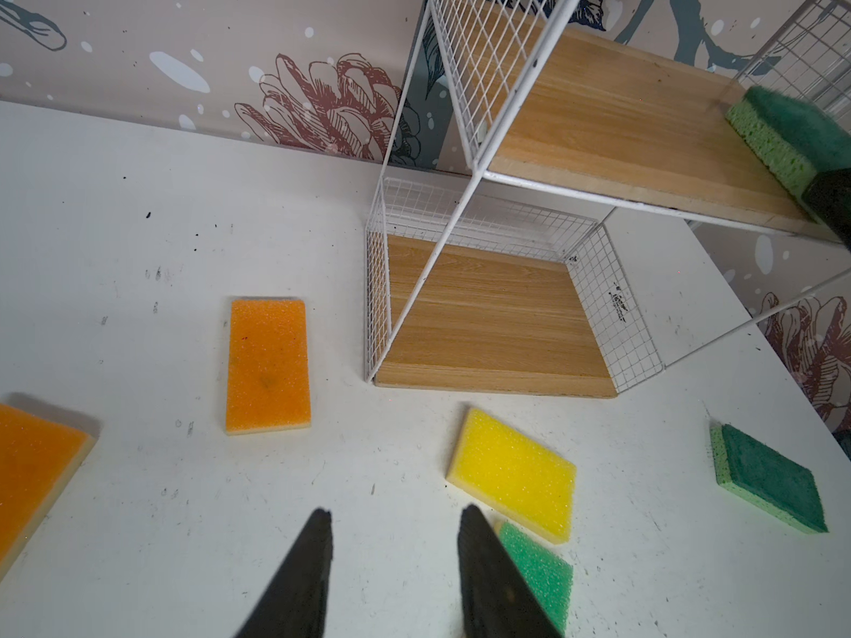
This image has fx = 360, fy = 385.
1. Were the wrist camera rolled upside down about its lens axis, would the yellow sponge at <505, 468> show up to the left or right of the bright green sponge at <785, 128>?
Right.
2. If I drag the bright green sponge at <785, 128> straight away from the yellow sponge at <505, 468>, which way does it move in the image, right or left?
Right.
